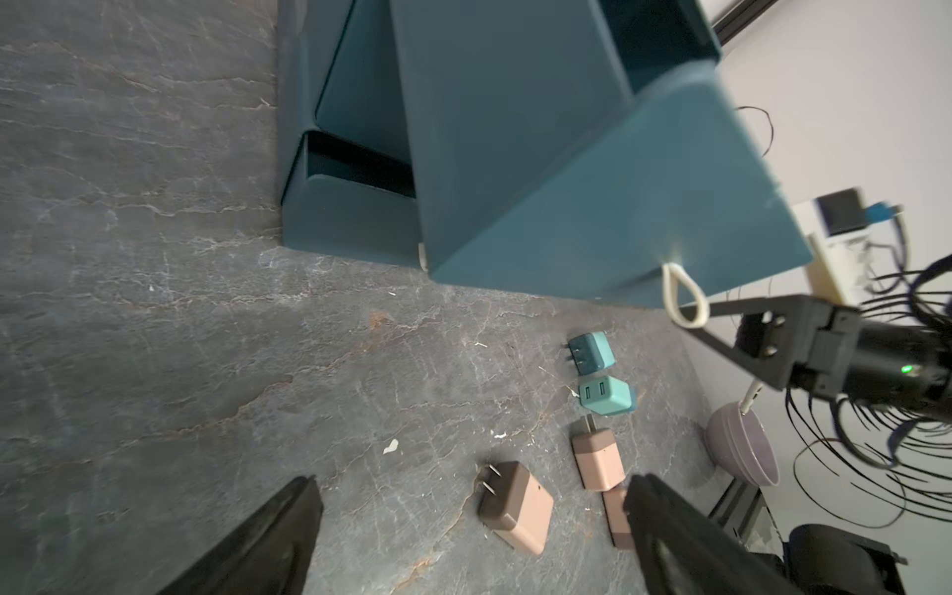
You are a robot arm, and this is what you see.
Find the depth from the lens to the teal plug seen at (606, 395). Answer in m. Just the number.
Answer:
0.342
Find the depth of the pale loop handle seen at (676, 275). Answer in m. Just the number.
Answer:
0.121
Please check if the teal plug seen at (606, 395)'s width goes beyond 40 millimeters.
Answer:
yes
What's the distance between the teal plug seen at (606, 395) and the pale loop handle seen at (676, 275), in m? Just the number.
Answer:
0.251
